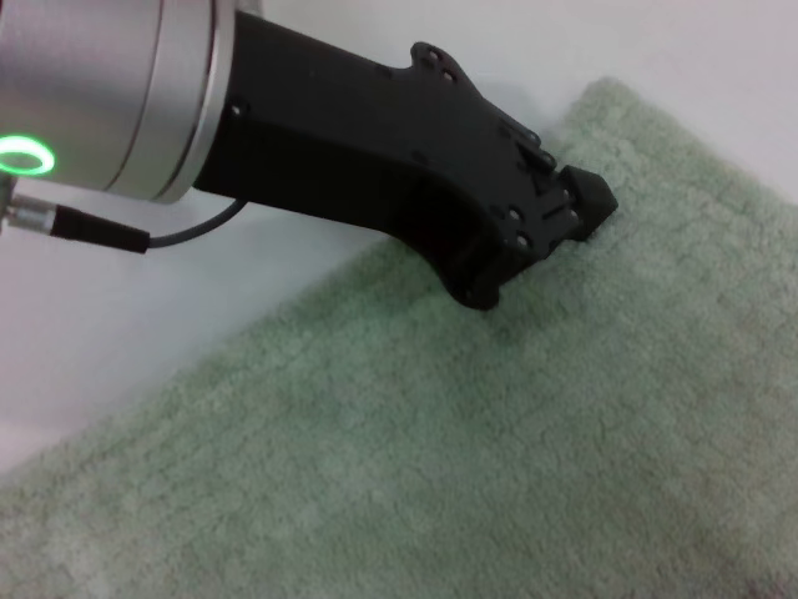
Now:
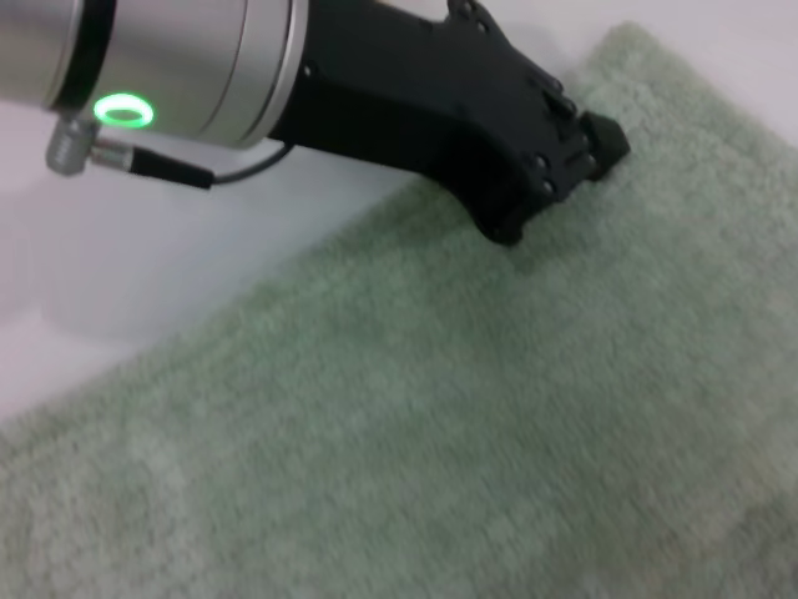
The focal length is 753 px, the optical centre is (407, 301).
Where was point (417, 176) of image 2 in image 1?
[381, 238]
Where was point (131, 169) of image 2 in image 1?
[52, 231]
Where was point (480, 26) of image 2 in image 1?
[447, 76]
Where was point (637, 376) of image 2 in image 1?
[629, 462]
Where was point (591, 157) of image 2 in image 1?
[573, 213]
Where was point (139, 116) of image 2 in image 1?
[38, 164]
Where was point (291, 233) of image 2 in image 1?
[244, 302]
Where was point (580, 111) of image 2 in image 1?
[559, 165]
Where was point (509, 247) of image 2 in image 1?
[482, 315]
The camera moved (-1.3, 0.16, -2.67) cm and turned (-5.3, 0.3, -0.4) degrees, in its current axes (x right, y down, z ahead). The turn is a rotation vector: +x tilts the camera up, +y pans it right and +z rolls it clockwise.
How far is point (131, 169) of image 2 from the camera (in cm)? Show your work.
In image 1: (52, 231)
Lens distortion: small
Corrected for the turn = (52, 231) rotated by (5.3, -0.3, 0.4) degrees = (43, 157)
Shift in x = 43 − 131 = -88 px
Pixels from centre = 43 − 407 = -364 px
Depth = (focal length × move right − pixels from centre × move ahead) ÷ shift = (753 × (-1.3) − (-364) × (-2.67)) ÷ (-88) = (-978.9 − 971.88) ÷ (-88) = -1950.78 ÷ (-88) = 22.2 cm
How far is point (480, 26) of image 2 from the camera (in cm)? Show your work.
In image 1: (447, 76)
Lens distortion: small
Corrected for the turn = (447, 76) rotated by (5.3, -0.3, 0.4) degrees = (446, -2)
Shift in x = 446 − 480 = -34 px
Pixels from centre = 446 − 407 = 39 px
Depth = (focal length × move right − pixels from centre × move ahead) ÷ shift = (753 × (-1.3) − 39 × (-2.67)) ÷ (-34) = (-978.9 − (-104.13)) ÷ (-34) = -874.77 ÷ (-34) = 25.7 cm
